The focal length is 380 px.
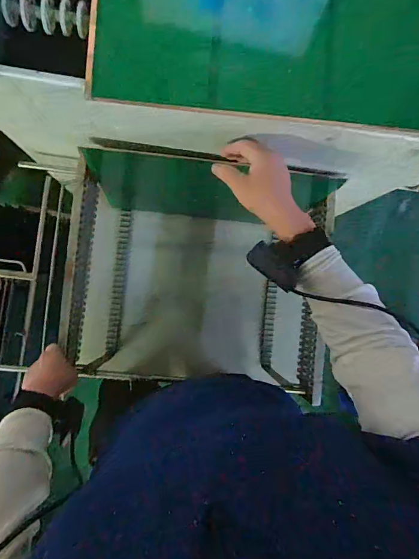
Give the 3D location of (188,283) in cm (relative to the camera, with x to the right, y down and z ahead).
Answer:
(-5.4, 0.9, 97.9)

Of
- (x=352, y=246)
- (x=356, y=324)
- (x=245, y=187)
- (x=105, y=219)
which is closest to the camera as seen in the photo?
(x=356, y=324)

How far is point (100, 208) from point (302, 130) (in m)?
0.542

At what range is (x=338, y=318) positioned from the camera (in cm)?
46.2

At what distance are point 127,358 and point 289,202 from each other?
24.33 inches

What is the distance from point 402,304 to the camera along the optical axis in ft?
4.319

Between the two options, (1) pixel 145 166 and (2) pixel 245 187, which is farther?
(1) pixel 145 166

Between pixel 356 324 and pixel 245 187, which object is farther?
pixel 245 187

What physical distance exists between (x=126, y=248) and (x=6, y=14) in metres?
0.549

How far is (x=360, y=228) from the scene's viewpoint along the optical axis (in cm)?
138.4

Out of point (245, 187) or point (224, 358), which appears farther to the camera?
point (224, 358)

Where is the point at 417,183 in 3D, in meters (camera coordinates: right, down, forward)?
(0.369, -0.171, 0.678)

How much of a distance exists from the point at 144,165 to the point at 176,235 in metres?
0.191

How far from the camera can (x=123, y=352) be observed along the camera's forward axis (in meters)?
0.946

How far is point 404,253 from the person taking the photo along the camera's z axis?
50.93 inches

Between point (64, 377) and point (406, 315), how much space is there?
114.8 centimetres

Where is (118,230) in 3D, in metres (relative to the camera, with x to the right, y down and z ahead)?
(-0.225, -0.121, 0.942)

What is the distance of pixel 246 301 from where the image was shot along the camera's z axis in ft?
3.230

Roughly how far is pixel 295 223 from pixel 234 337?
0.531 meters

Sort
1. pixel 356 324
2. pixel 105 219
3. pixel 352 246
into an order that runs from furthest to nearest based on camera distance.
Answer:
pixel 352 246 → pixel 105 219 → pixel 356 324

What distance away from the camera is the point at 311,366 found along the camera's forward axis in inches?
29.31

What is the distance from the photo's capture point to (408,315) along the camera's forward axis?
51.57 inches

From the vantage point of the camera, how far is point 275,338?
38.07 inches
